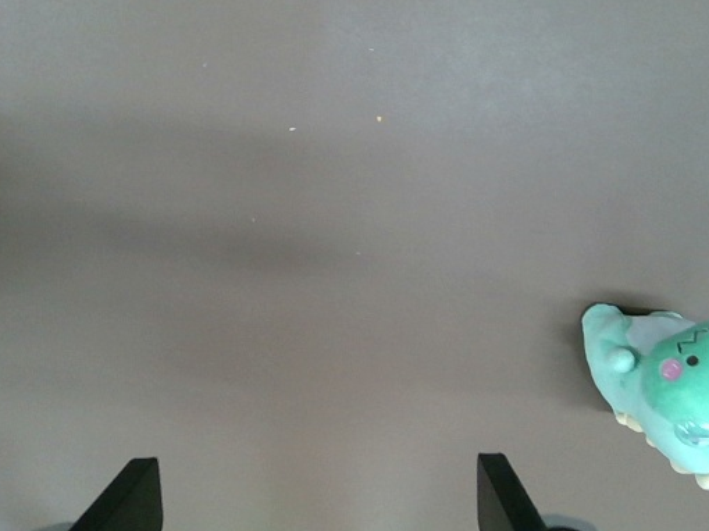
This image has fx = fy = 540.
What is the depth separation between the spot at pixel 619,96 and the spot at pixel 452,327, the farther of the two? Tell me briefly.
My estimate is 0.075 metres.

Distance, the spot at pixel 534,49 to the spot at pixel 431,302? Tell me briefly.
roughly 0.259 metres

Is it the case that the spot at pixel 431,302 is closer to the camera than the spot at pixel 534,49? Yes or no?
No

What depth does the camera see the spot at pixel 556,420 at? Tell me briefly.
It's roughly 0.599 metres from the lens.

